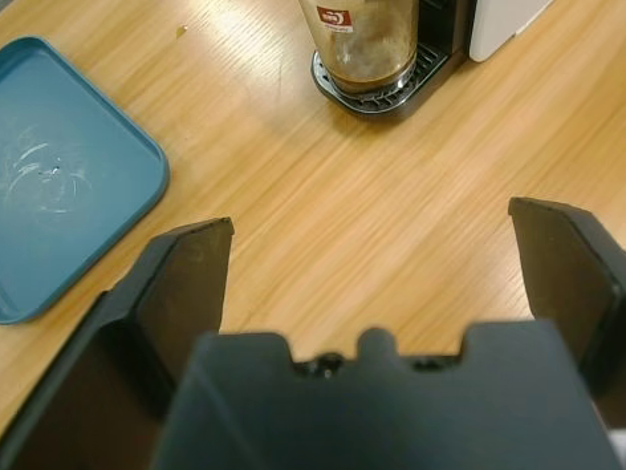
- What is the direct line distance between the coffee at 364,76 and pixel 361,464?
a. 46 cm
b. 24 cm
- b
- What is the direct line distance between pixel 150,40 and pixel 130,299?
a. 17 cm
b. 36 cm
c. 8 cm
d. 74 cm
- b
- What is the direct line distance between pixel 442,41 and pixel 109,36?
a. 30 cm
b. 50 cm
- a
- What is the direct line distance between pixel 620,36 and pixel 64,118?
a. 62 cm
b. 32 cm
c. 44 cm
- c
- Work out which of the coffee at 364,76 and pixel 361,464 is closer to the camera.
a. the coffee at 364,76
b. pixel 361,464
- b
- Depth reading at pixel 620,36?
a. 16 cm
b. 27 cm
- b
